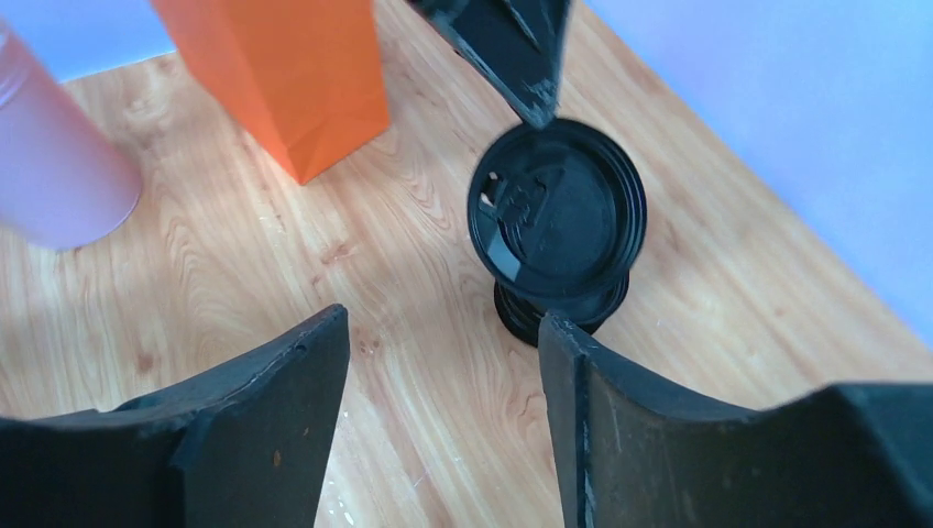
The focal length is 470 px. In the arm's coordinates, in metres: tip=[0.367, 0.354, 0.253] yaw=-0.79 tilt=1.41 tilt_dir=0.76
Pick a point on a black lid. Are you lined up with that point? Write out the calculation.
Black lid: at (555, 206)
Spot straight below the gripper: (424, 444)
Offset right in the image ≈ 0.059 m
Offset up in the image ≈ 0.087 m
Image right, in the arm's axes = (cos(yaw), sin(yaw)) = (cos(-0.79), sin(-0.79)) = (0.704, -0.710)
Image up, in the arm's axes = (-sin(yaw), cos(yaw)) = (0.710, 0.704)
Move = offset right · image right + offset up · image up = 0.059 · (0.704, -0.710) + 0.087 · (0.710, 0.704) = (0.103, 0.019) m
New position = tip + move = (0.367, 0.354) + (0.103, 0.019) = (0.470, 0.373) m
Distance to move = √(0.103² + 0.019²) = 0.105 m
Lined up (within 0.02 m)? 0.105 ≥ 0.02, so no
